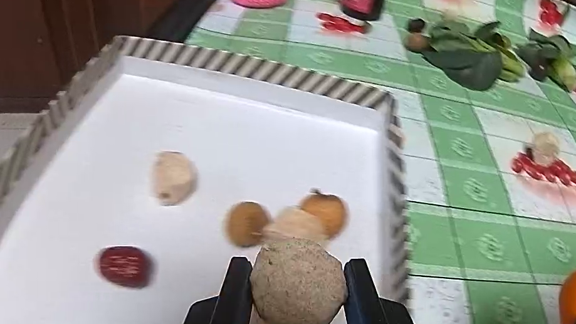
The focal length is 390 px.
Find the true width of the brown round fruit at column 246, row 222. I need it in cm. -> 2.2
Need depth of the striped-rim tray from the camera. I need it in cm. -> 28.0
Need depth of the dark red fruit at column 124, row 266 from the camera. I need it in cm. -> 17.2
nearer the camera? the speckled tan fruit at column 298, row 291 or the brown round fruit at column 246, row 222 -> speckled tan fruit
